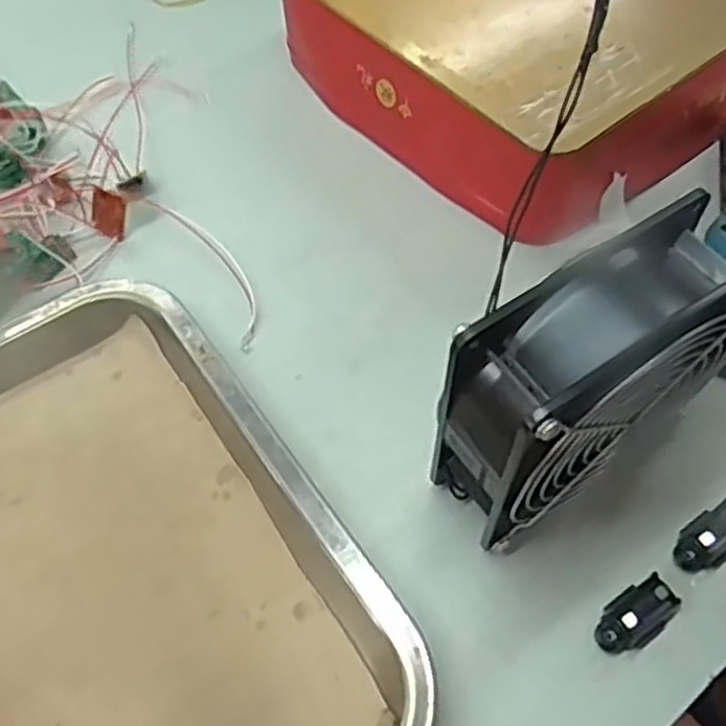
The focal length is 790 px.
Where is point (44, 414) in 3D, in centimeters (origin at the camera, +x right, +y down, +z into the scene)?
(-15.0, 2.4, 37.6)

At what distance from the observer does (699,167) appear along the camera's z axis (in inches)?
17.42

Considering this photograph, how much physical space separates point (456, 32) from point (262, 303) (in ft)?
0.611

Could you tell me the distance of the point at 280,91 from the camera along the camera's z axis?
49.5cm

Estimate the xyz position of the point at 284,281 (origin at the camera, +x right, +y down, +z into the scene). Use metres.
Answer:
(-0.042, -0.043, 0.416)

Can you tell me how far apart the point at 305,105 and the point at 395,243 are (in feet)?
0.429

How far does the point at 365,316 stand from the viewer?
15.64 inches

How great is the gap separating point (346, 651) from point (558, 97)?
0.278m

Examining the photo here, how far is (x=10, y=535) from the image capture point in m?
0.343

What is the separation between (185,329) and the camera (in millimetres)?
376

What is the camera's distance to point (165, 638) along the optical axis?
1.060 feet

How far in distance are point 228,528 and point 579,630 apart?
0.486 feet

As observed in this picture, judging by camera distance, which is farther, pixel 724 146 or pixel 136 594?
pixel 724 146

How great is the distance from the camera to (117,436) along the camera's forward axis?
0.367m

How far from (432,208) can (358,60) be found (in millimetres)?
95

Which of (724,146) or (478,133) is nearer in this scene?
(478,133)

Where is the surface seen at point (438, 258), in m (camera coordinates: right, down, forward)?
(0.040, -0.055, 0.411)

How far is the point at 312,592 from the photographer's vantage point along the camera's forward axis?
327 millimetres

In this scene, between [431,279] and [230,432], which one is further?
[431,279]

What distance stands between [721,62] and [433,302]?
0.685 ft

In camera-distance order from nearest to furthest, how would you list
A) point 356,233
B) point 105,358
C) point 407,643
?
1. point 407,643
2. point 105,358
3. point 356,233

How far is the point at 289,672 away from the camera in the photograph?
314mm

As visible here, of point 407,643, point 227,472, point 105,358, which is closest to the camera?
point 407,643
